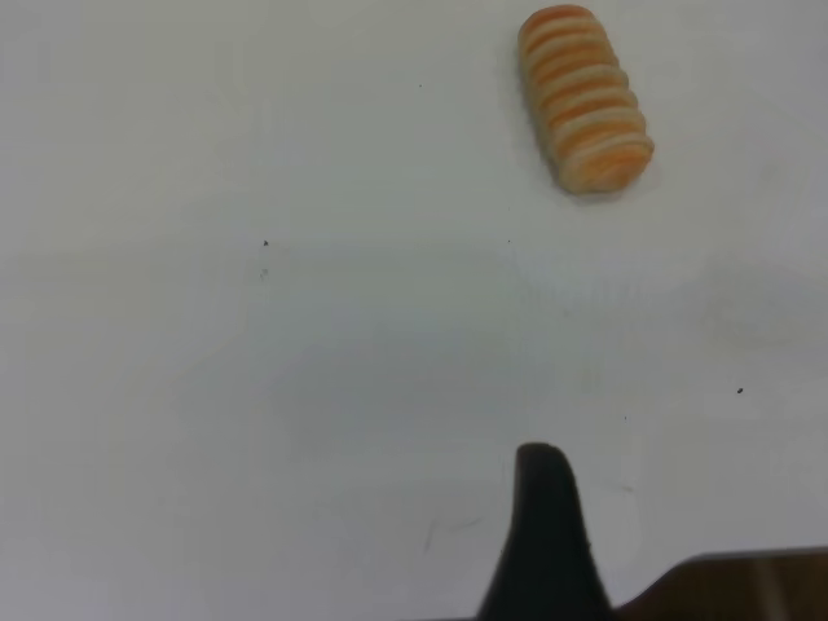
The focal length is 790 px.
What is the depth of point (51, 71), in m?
0.577
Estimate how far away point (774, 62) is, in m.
0.586
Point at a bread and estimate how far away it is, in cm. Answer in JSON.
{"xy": [590, 123], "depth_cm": 50.6}
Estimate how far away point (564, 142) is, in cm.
51.1
